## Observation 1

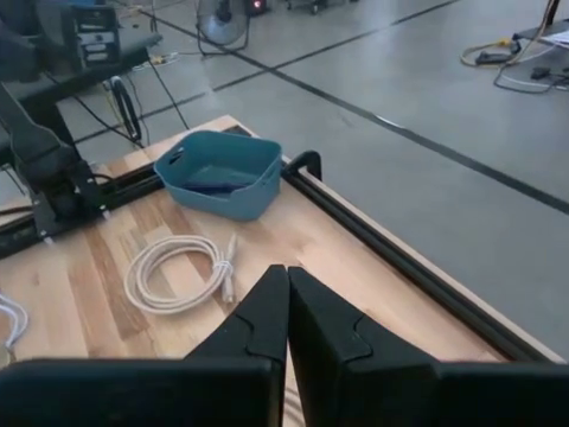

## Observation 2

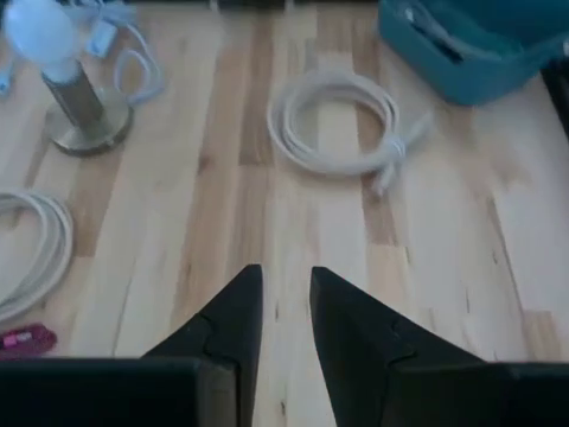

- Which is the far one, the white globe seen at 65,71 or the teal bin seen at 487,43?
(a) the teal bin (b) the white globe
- a
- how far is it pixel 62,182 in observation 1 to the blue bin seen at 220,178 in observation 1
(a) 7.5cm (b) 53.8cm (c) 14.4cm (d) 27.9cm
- d
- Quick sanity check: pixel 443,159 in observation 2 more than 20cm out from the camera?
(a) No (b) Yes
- b
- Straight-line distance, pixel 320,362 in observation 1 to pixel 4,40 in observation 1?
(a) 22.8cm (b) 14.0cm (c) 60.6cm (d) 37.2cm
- d
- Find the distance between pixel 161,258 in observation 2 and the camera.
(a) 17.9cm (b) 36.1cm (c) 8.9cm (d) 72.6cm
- b
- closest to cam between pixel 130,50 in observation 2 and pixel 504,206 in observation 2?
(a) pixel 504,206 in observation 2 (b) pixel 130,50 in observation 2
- a
